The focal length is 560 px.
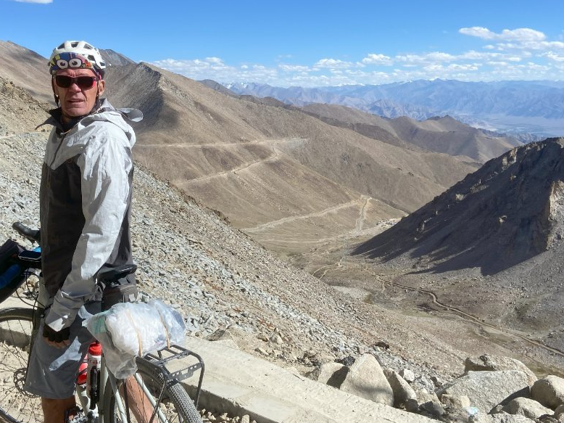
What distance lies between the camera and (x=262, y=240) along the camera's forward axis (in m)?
66.2

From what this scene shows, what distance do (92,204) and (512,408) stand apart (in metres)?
6.35

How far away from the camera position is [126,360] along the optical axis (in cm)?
282

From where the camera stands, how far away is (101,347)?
3.14m

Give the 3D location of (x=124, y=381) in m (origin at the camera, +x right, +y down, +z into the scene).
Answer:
(-0.91, 0.98, 3.19)

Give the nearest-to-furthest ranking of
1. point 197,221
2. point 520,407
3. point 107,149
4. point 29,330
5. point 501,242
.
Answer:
1. point 107,149
2. point 29,330
3. point 520,407
4. point 197,221
5. point 501,242

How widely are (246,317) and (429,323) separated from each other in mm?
28857

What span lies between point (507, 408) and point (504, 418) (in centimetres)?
204

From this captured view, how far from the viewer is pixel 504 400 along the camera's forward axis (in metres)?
8.11

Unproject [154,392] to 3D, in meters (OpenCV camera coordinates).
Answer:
(-0.72, 1.03, 3.14)

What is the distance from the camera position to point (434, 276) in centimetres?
5400

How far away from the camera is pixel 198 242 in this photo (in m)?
25.5

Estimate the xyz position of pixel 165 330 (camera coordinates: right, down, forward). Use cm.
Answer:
(-61, 63, 292)

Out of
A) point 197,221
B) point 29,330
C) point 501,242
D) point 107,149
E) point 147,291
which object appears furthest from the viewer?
point 501,242

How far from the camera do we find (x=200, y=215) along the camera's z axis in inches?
1298

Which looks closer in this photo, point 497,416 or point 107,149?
point 107,149

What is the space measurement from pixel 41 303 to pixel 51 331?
0.47 m

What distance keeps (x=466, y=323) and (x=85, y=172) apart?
4218 cm

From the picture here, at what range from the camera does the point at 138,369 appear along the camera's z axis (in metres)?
3.17

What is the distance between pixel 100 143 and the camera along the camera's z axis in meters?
2.74

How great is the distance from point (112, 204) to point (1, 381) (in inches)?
109

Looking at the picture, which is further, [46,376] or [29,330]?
[29,330]
